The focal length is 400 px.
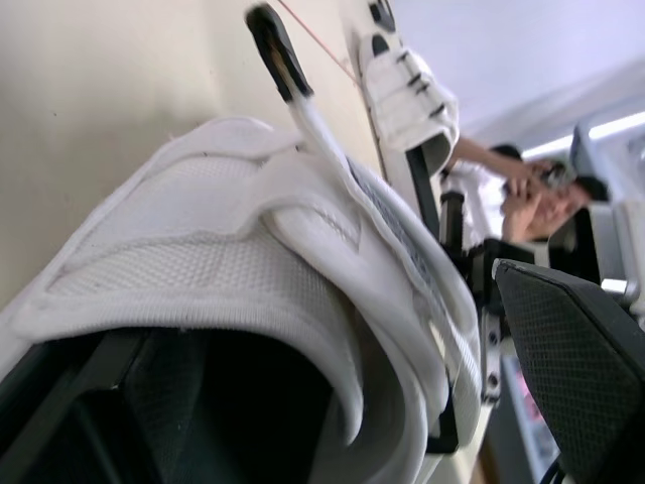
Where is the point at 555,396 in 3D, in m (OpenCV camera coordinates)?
(0.043, 0.029, 0.073)

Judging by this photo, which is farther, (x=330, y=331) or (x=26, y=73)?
(x=26, y=73)

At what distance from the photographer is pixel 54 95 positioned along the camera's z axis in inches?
4.28

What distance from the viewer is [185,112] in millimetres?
155

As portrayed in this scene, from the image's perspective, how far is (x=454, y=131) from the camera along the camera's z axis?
417 millimetres

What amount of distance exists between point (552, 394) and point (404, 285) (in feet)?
0.115

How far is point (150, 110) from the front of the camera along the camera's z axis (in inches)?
5.50

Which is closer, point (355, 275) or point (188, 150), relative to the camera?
point (355, 275)

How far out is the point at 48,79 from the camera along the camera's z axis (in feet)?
0.355

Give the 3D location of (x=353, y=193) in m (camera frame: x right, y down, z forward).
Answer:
(0.006, -0.011, 0.085)

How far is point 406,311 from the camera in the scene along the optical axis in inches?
3.22

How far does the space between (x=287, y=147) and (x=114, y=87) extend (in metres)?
0.072

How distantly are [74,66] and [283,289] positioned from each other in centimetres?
10.1

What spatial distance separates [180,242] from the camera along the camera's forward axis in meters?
0.072

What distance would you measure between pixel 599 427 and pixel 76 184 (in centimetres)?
12.9

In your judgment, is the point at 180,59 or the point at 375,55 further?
the point at 375,55

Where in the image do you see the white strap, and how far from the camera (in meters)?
(320, 245), 0.074 meters

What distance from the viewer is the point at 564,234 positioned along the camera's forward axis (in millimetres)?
191
